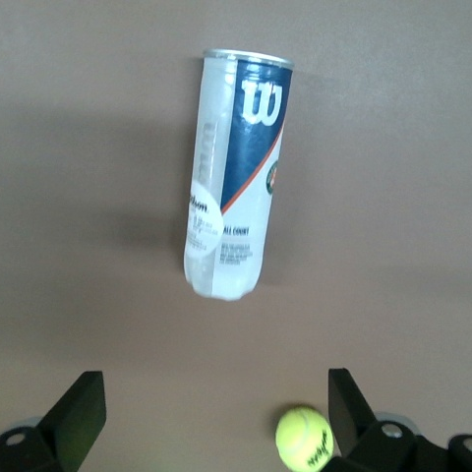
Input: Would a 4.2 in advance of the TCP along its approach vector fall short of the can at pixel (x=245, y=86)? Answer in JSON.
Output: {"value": true}
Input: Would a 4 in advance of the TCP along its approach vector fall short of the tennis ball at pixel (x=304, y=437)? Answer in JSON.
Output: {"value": true}
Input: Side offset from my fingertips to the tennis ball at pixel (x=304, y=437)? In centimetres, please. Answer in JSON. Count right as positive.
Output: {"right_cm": 8}
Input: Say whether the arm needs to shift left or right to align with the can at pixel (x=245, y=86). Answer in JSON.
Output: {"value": "right"}
